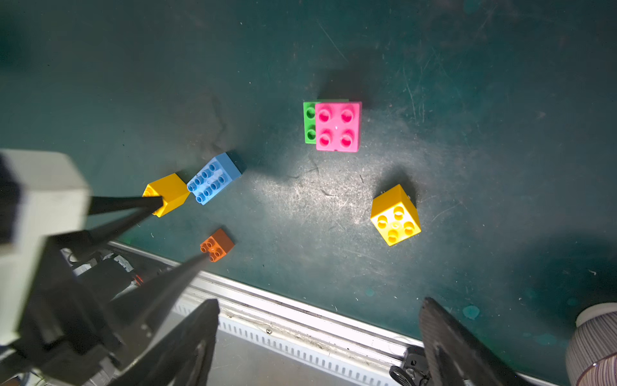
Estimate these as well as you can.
### From the camera's view, if a tape measure were pulled out from the yellow brick at pixel x=395, y=219 to reach the gripper, which way would it extend, left or right?
left

### Suppose a light puff of air blows the blue brick at pixel x=219, y=172 slightly toward the camera's left. Do the blue brick at pixel x=219, y=172 and the pink cube at pixel x=337, y=115 end up further apart or closer together?
further apart

### Picture this frame reflected across its horizontal center line. On which side of the pink cube at pixel x=337, y=115, left or right, does the blue brick at pixel x=219, y=172 land?
left

### Cropping in from just one edge, from which edge, top or bottom, would the pink cube at pixel x=337, y=115 survive longer than the yellow brick at pixel x=395, y=219?
bottom

